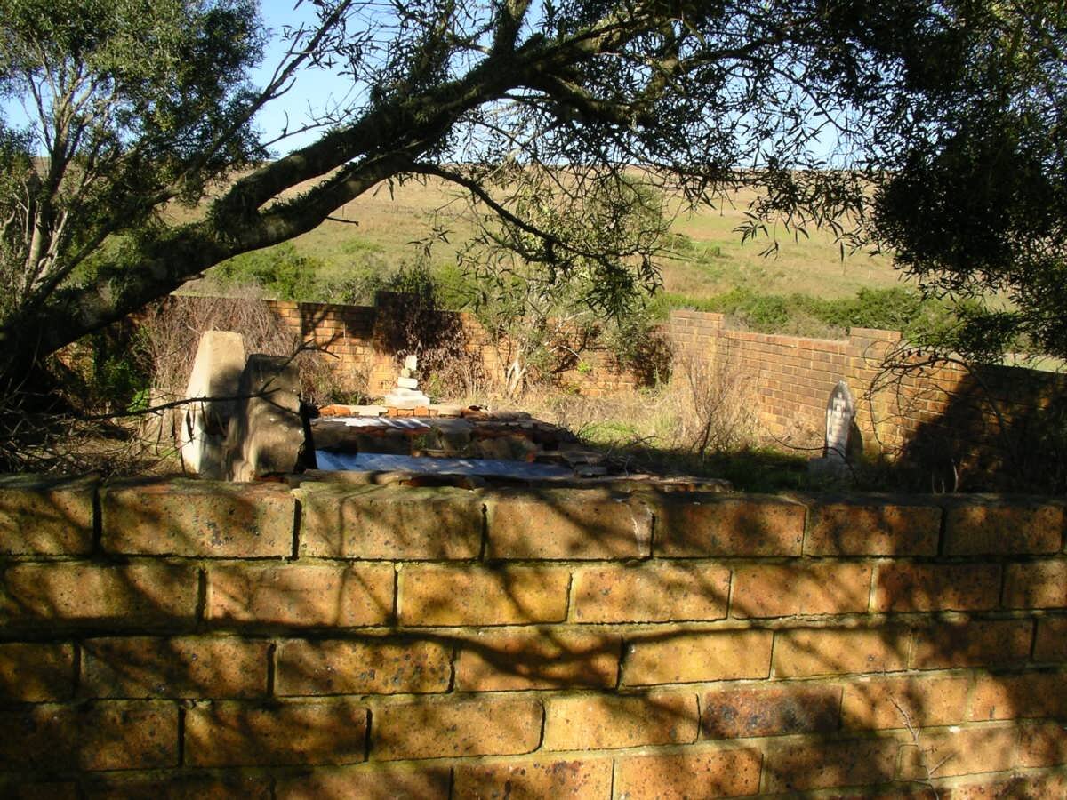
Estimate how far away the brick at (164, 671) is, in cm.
140.5
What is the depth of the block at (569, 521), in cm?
154.4
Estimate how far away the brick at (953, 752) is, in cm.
178.0
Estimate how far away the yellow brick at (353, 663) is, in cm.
147.9
